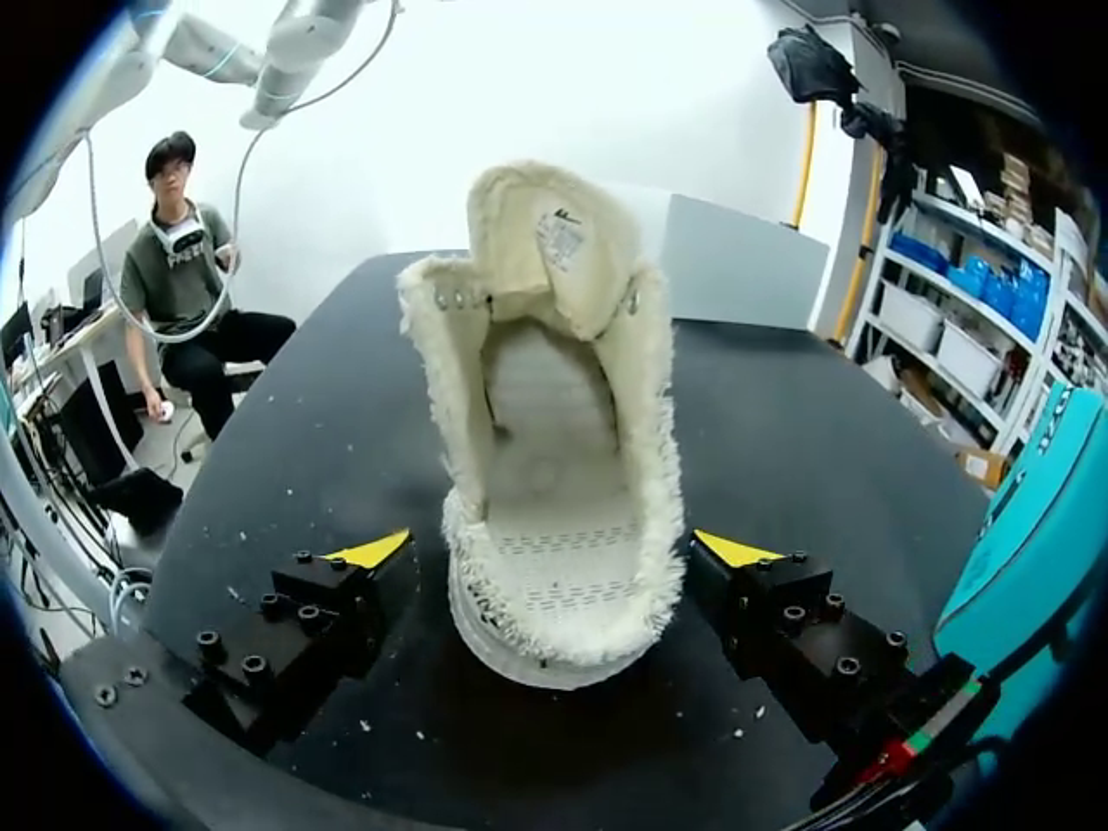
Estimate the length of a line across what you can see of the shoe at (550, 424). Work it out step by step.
True size ≈ 7.6 cm
Edge pixels: (442, 444), (672, 403)
Apparent size = √((672 − 442)² + (444 − 403)²) = 234 px
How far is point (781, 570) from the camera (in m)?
0.069
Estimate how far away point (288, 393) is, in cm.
21.4
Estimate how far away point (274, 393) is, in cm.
21.2
